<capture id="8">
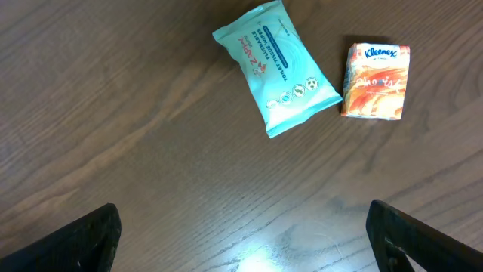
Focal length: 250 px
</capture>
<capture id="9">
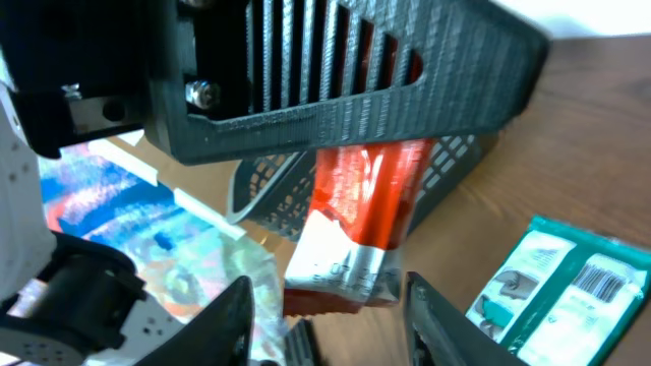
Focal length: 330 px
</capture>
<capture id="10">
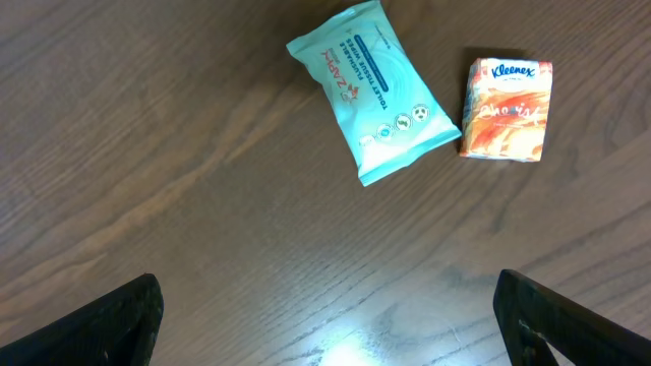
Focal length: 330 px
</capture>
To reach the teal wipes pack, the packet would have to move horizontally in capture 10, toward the left.
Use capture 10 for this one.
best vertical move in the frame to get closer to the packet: up
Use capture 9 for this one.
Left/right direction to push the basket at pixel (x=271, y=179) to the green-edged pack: right.
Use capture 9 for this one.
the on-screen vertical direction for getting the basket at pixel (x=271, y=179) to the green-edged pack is down
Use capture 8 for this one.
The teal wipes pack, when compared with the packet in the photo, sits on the left.
